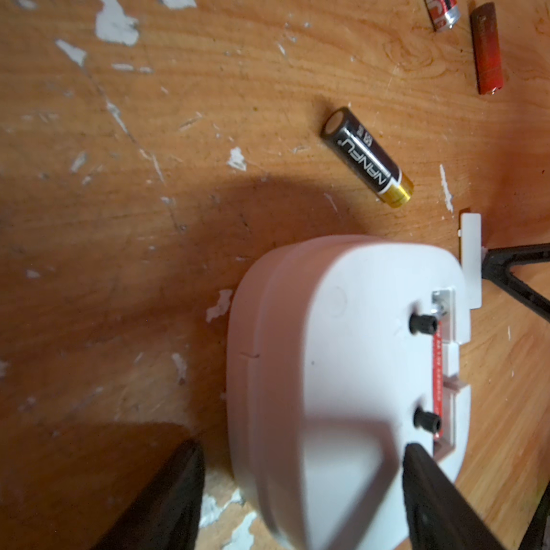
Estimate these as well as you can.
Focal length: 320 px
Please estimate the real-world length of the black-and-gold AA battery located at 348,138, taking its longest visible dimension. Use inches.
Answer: 2
